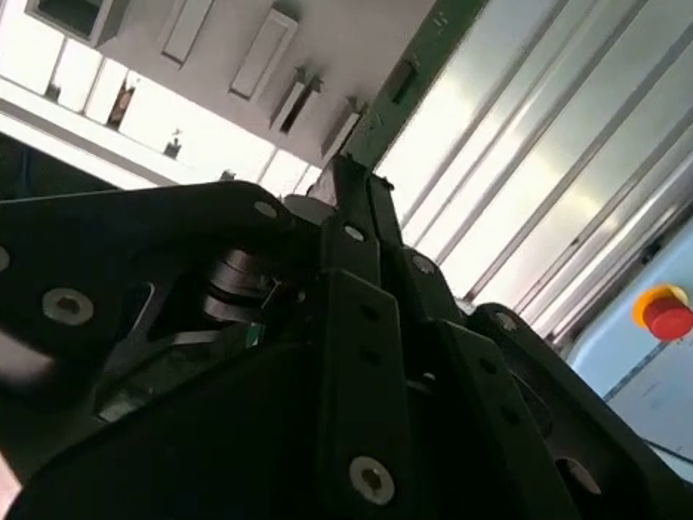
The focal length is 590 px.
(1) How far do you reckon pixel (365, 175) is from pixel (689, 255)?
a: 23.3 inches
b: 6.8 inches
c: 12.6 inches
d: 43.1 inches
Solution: c: 12.6 inches
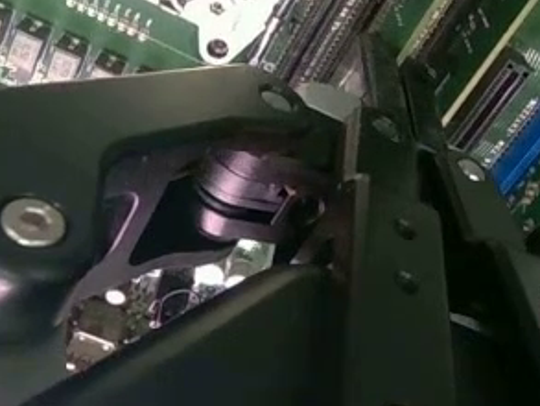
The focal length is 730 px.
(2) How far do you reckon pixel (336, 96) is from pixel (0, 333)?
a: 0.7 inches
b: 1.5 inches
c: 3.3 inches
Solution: c: 3.3 inches
